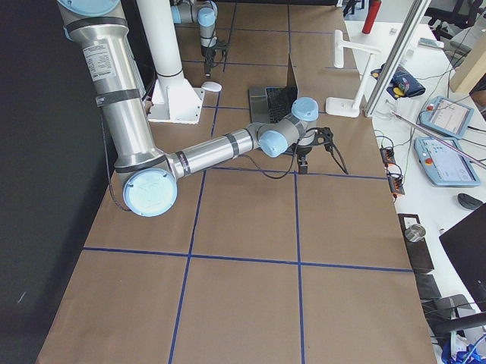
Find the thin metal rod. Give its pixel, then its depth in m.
(424, 129), 1.508 m
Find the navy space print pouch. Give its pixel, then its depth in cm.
(401, 85), 171.9 cm
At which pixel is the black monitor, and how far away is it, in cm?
(464, 244), 90.1 cm
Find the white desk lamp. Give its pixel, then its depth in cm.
(336, 107), 145.1 cm
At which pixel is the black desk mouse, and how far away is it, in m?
(465, 200), 1.249 m
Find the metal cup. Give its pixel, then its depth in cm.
(416, 232), 108.9 cm
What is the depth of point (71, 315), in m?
0.912
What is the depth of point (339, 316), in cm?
90.9
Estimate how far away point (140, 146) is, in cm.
62.2
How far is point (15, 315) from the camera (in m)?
0.864
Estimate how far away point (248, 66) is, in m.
1.695
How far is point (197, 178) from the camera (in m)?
1.220
